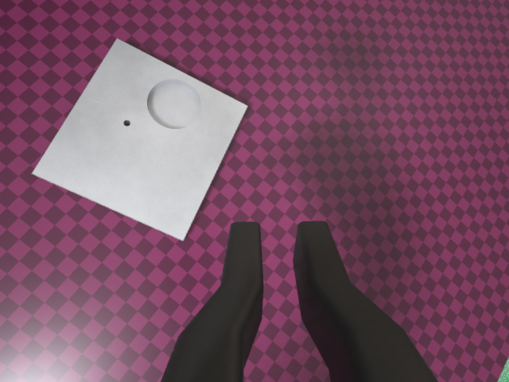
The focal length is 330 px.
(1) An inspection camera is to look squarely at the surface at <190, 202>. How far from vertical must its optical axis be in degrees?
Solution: 0°
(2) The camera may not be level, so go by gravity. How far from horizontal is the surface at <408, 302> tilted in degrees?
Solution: 0°
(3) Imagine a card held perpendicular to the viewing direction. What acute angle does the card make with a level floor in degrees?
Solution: 16°
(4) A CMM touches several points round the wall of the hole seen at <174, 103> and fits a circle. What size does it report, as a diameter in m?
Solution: 0.042 m
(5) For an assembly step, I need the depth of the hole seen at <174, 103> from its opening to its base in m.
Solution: 0.008 m
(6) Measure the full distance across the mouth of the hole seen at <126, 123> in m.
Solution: 0.005 m
